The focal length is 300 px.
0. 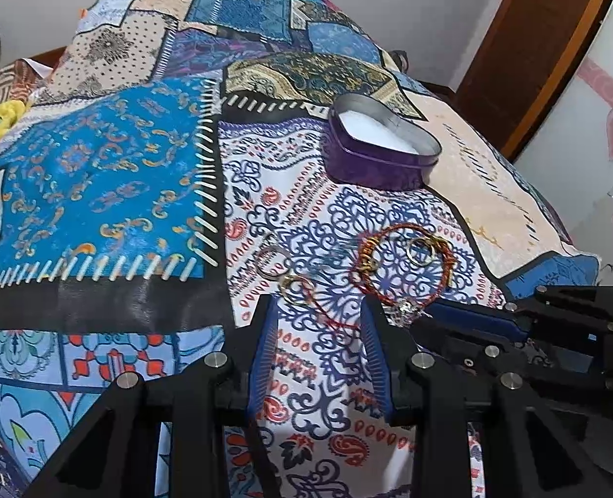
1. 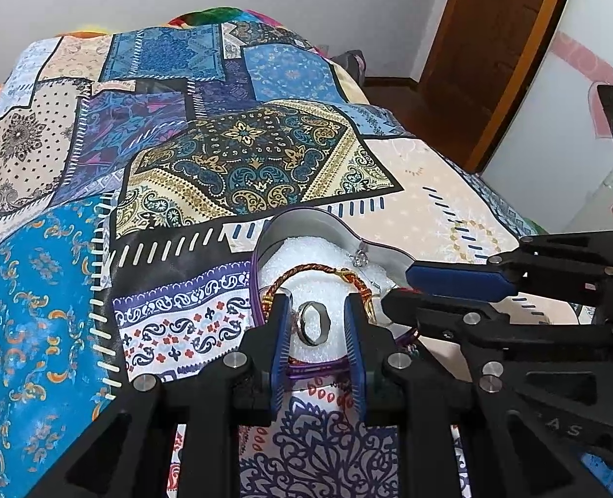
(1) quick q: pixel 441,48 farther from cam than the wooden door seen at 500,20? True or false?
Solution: true
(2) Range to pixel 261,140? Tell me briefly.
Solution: Looks like 24.9 centimetres.
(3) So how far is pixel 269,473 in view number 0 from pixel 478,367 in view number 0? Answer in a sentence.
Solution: They're about 10.1 centimetres apart.
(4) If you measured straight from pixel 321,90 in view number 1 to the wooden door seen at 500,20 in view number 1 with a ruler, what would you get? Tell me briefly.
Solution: ~155.4 centimetres
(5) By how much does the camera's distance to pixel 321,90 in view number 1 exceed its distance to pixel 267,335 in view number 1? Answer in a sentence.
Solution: My estimate is 46.8 centimetres.
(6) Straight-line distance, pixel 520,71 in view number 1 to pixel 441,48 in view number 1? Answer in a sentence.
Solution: I'd say 109.1 centimetres.
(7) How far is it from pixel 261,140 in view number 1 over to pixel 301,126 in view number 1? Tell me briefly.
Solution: About 4.9 centimetres apart.
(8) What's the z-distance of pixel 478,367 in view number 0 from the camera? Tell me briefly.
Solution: Close to 10.8 centimetres.
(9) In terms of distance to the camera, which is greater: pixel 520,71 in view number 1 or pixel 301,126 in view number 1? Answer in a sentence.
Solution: That would be pixel 520,71 in view number 1.
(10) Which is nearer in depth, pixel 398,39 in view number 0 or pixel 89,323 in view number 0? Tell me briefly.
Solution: Closer: pixel 89,323 in view number 0
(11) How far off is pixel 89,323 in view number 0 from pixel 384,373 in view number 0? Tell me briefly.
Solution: Around 14.0 centimetres, point to point.
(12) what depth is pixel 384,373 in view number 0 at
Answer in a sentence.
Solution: I'd estimate 7.8 centimetres.
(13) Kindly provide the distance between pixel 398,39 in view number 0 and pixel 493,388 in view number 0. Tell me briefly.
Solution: Somewhere around 202.6 centimetres.
